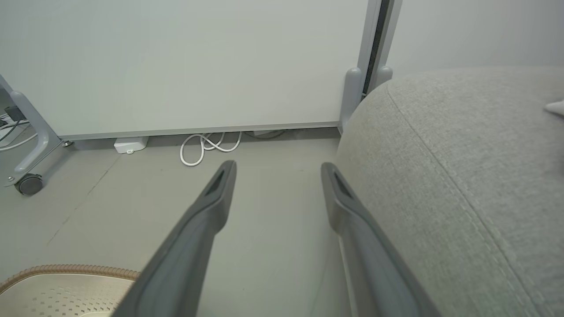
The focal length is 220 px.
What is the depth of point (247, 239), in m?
0.478
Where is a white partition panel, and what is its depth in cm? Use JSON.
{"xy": [198, 61], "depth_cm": 53.6}
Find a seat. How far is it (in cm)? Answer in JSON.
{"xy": [462, 154], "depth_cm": 15.6}
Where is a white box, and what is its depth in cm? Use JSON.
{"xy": [130, 144], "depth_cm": 71.8}
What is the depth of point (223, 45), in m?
0.511
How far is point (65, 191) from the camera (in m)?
0.609
